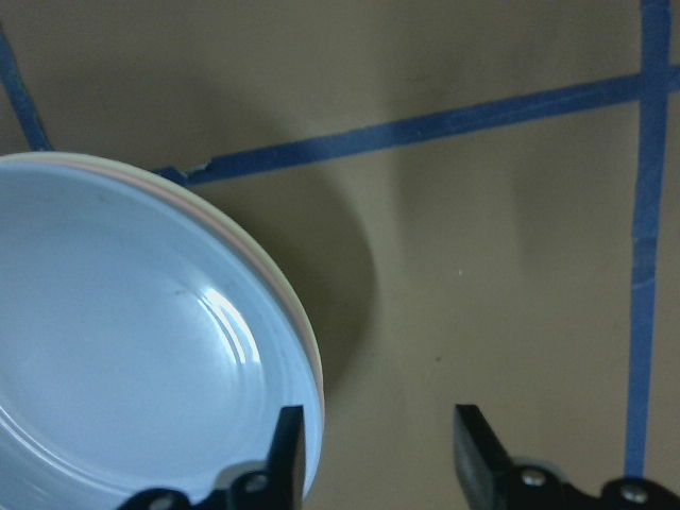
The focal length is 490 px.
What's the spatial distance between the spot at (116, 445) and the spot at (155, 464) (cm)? 2.2 centimeters.
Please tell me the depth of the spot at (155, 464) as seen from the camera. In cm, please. 25.4 centimeters.
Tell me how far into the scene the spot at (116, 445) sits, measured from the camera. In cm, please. 25.1 centimeters.
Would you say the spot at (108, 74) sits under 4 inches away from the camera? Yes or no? No.
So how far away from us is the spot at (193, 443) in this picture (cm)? 24.6 centimeters.
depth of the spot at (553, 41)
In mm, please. 178 millimeters.
